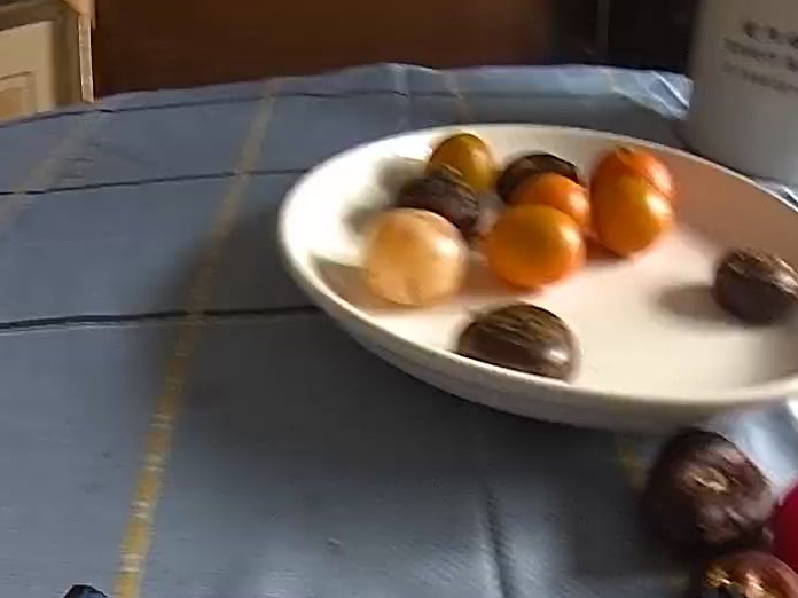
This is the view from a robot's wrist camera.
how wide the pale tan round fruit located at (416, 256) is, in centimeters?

About 4.1 centimeters.

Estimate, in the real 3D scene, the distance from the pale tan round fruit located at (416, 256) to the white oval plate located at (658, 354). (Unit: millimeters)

About 101 millimeters.

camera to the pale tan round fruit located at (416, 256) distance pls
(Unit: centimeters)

About 26.3 centimeters.

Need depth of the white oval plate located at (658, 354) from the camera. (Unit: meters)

About 0.262 meters.

